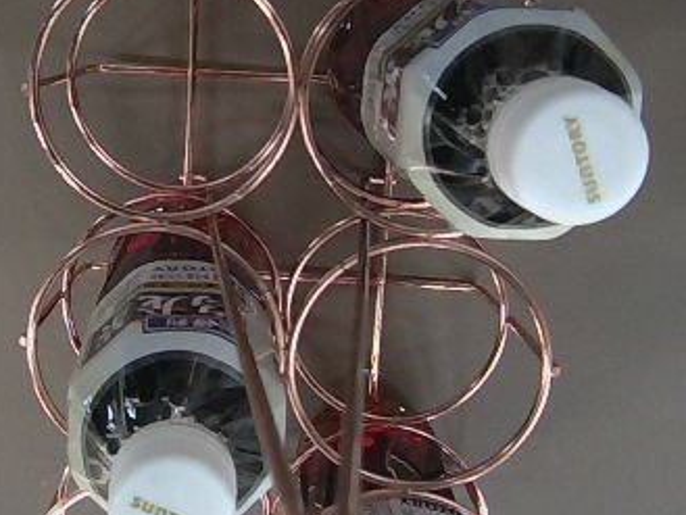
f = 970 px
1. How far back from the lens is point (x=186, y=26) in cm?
Roughly 41.1 cm.
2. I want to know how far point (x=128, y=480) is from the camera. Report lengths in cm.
Roughly 22.3 cm.
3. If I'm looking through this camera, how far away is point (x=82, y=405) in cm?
Roughly 25.5 cm.
